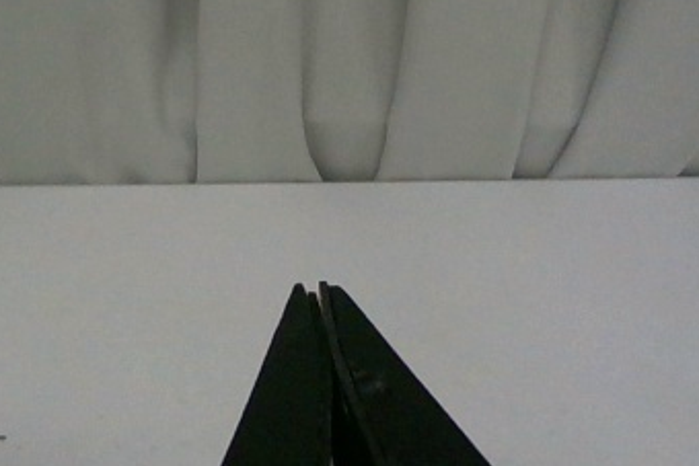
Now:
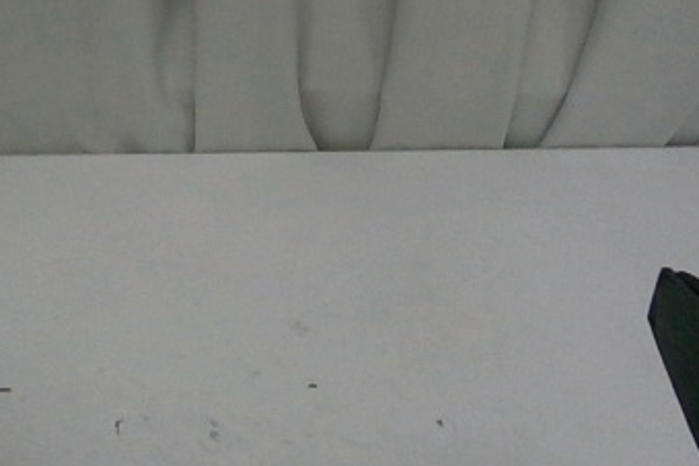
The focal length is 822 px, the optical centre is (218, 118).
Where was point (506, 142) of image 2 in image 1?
[515, 173]
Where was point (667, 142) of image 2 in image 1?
[680, 173]
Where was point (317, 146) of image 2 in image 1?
[322, 177]
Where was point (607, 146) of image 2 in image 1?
[619, 176]
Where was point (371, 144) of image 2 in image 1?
[376, 175]
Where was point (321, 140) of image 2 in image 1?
[326, 171]
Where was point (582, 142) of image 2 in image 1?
[594, 172]
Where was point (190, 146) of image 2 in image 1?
[191, 178]
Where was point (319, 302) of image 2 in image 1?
hidden
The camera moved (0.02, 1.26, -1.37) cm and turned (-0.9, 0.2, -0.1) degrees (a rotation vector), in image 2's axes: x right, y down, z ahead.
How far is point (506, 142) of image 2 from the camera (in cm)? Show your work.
Same point in image 1: (515, 173)
Lens distortion: small
With the camera's turn undone = (515, 173) rotated by (0.9, -0.2, 0.1) degrees = (511, 160)
Parallax in y = 160 - 142 = 18 px
Pixels from centre = 160 - 118 = 42 px
Depth = (focal length × move down - pixels from centre × move ahead) / parallax = (822 × 1.26 - 42 × (-1.37)) / 18 = (1035.72 - (-57.54)) / 18 = 1093.26 / 18 = 60.7 cm
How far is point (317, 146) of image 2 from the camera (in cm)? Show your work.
Same point in image 1: (322, 177)
Lens distortion: small
With the camera's turn undone = (322, 177) rotated by (0.9, -0.2, 0.1) degrees = (319, 164)
Parallax in y = 164 - 146 = 18 px
Pixels from centre = 164 - 118 = 46 px
Depth = (focal length × move down - pixels from centre × move ahead) / parallax = (822 × 1.26 - 46 × (-1.37)) / 18 = (1035.72 - (-63.02)) / 18 = 1098.74 / 18 = 61.0 cm
